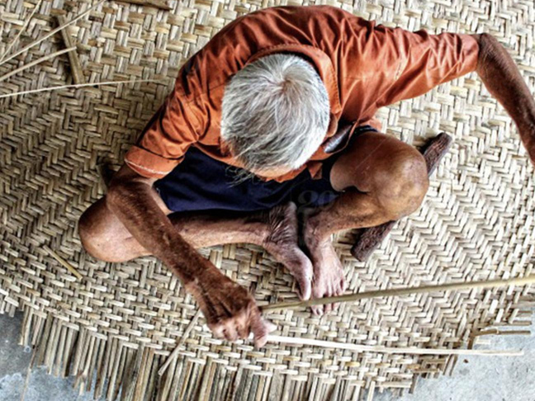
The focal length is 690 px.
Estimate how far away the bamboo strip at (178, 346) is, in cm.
171.0
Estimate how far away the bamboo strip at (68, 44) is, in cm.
172.2
